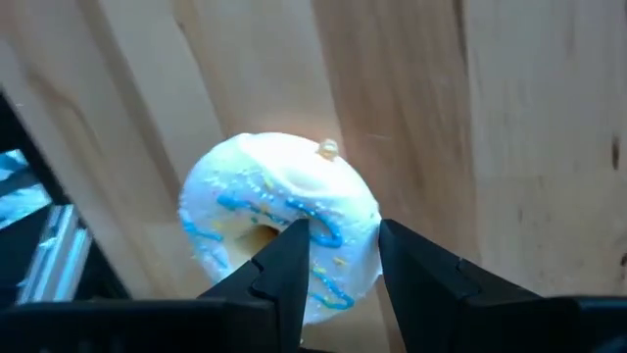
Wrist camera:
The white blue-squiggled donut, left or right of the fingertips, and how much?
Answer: 27 millimeters to the left
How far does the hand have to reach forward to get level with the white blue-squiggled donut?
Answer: ~6 millimeters
